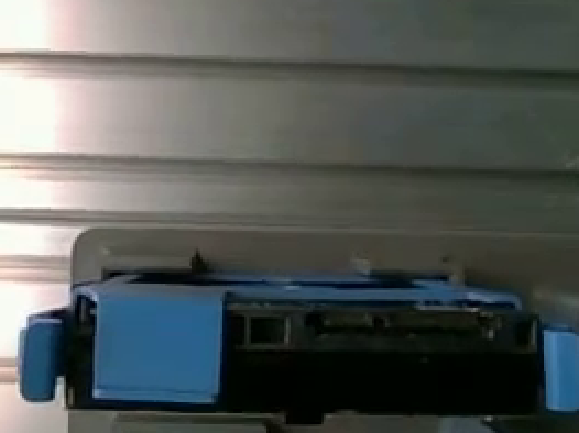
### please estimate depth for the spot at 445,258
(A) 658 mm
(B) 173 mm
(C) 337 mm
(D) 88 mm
C

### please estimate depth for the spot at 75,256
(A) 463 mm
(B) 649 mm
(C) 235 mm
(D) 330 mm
D

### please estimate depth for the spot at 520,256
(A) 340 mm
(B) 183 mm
A

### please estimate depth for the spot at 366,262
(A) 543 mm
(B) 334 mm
B

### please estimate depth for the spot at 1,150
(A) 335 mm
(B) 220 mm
A

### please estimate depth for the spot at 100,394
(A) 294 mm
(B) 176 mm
B

